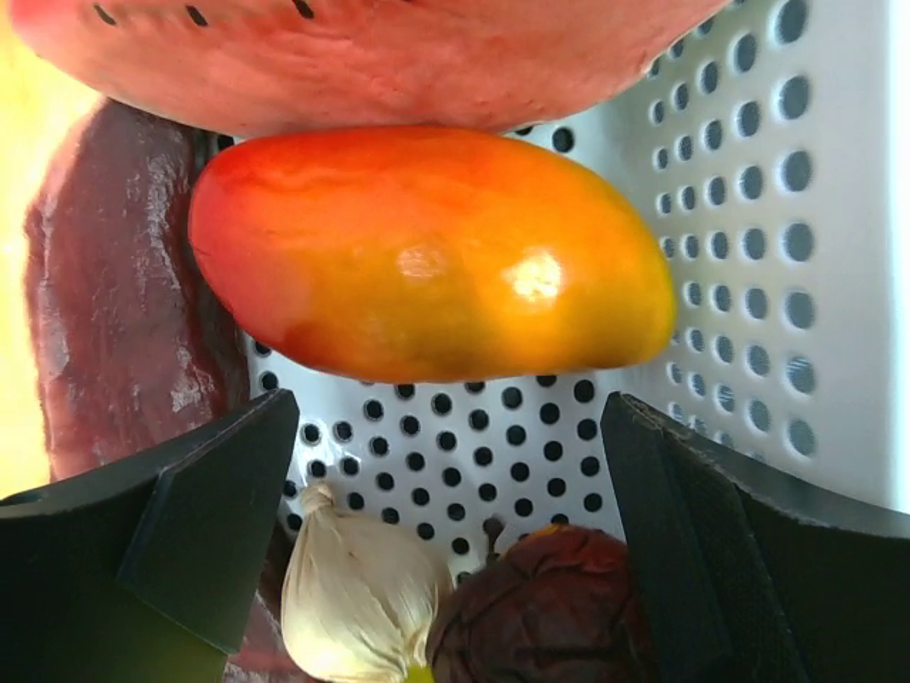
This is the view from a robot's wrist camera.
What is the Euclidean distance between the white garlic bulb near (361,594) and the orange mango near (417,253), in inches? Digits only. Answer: 3.6
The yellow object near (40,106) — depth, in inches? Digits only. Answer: 5.3
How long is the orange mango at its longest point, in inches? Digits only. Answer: 4.1
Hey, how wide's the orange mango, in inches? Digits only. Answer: 2.2
